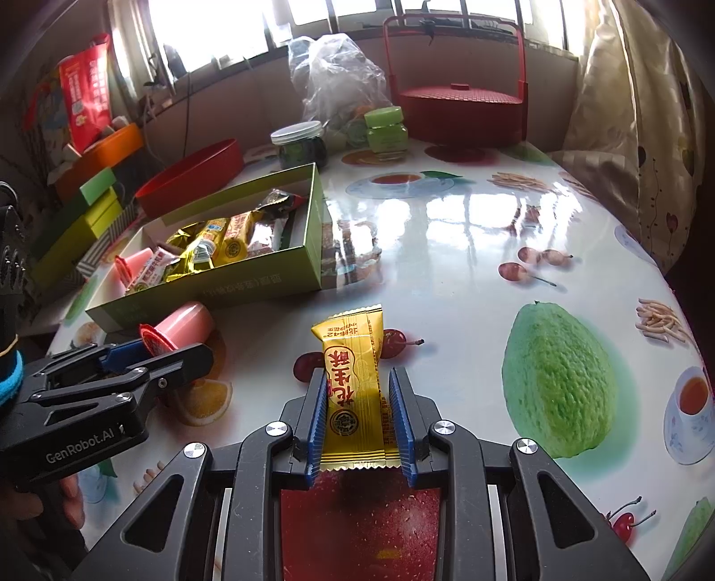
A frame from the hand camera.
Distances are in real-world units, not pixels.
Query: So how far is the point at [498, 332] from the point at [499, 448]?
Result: around 80 mm
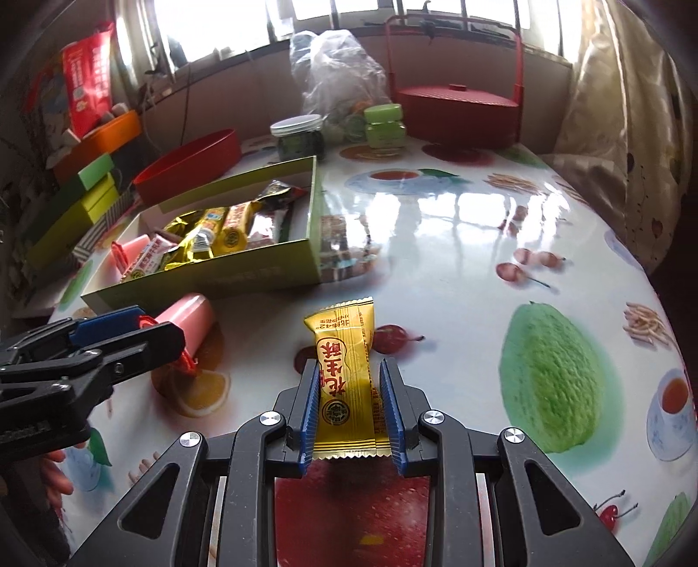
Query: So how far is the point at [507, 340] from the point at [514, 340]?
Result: around 5 mm
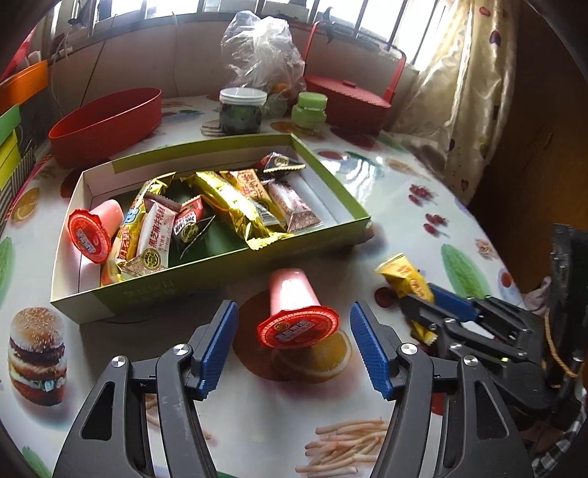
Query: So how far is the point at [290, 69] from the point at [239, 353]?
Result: around 450 mm
